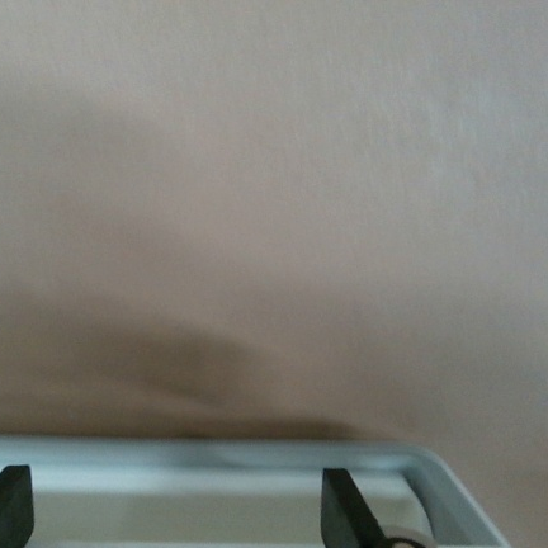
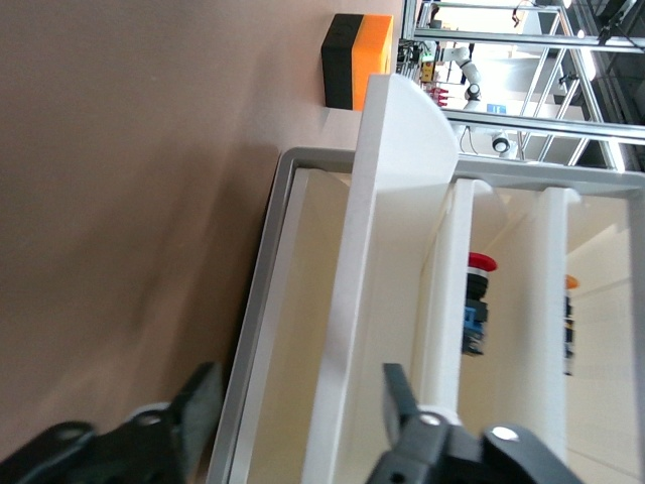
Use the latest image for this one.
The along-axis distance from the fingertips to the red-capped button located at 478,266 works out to 14.4 cm.
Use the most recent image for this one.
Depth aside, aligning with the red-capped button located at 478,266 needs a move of 13.0 cm to the right and 3.5 cm up.
